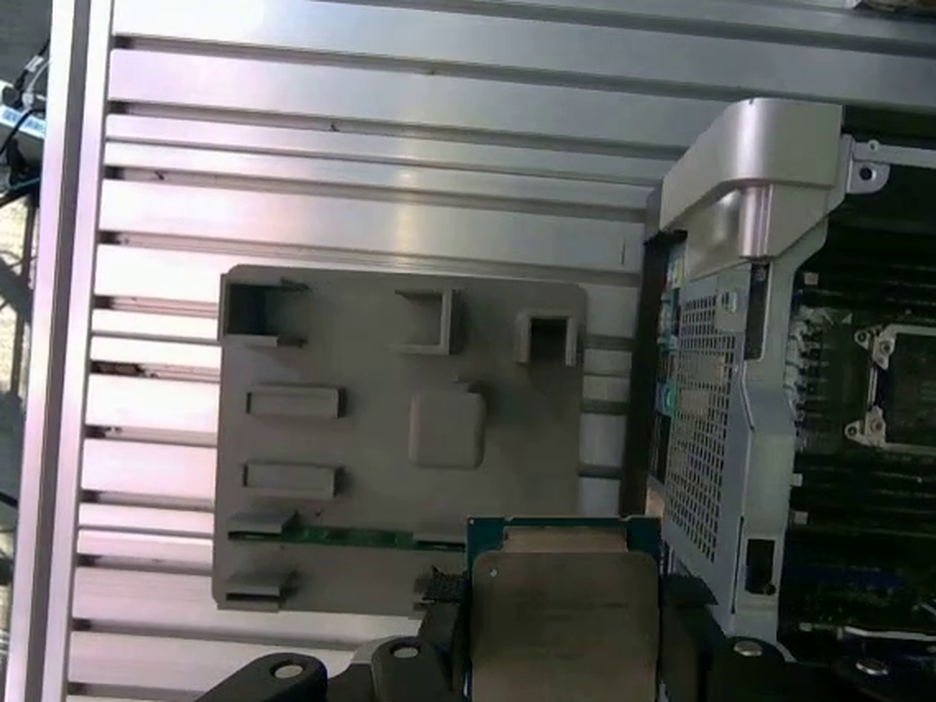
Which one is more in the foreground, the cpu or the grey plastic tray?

the cpu

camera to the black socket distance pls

about 384 mm

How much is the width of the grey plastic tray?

about 216 mm

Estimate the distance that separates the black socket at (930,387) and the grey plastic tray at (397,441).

about 319 mm

